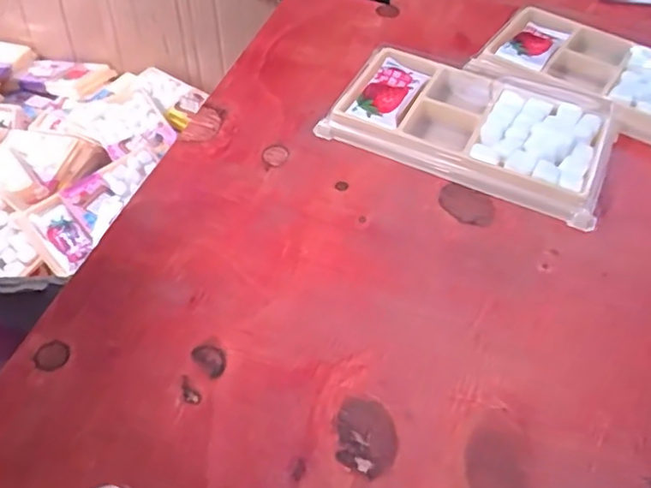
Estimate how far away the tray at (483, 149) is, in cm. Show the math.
Edge pixels: (350, 83), (605, 174)
Physical span ≈ 13.8 cm
Apparent span = √((605 − 350)² + (174 − 83)²) = 271 px
Focal length ≈ 570 px
Distance from the camera = focal length × physical span ÷ apparent span = 570 × 13.8 ÷ 271 = 29.0 cm
